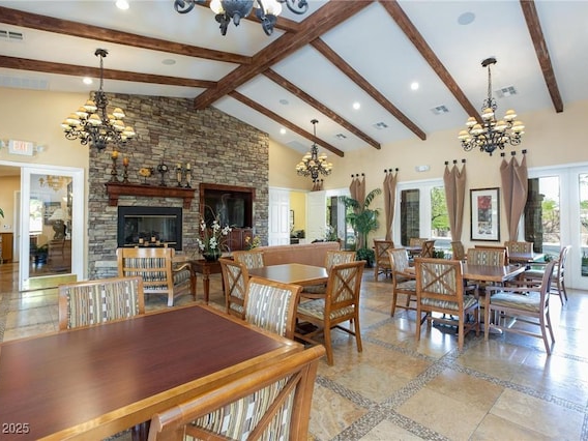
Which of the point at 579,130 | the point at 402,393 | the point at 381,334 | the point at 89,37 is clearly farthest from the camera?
the point at 579,130

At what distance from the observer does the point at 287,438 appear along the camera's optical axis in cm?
103

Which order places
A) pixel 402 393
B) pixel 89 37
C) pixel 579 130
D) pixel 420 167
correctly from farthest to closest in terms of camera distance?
pixel 420 167 → pixel 579 130 → pixel 89 37 → pixel 402 393

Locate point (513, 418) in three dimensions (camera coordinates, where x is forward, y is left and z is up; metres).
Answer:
(2.06, -1.47, -1.33)

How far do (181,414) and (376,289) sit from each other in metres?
5.59

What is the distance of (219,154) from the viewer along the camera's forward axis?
8.65 metres

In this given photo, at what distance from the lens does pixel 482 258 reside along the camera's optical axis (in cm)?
433

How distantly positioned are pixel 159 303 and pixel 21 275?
326cm

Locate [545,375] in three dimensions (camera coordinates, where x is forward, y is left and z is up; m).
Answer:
(2.62, -2.14, -1.32)

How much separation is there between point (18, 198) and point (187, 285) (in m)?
7.70

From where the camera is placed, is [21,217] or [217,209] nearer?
[21,217]

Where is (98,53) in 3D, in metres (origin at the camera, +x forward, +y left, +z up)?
(5.08, 3.10, 2.66)

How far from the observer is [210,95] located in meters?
7.36

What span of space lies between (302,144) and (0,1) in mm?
7177

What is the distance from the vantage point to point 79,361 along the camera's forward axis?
1269mm

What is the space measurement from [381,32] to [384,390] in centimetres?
488

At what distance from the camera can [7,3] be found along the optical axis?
3.87 meters

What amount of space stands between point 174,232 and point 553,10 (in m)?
7.96

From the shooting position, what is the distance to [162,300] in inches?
207

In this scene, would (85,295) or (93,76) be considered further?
(93,76)

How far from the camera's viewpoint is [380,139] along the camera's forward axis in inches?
333

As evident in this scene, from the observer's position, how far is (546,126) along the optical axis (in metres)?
5.96
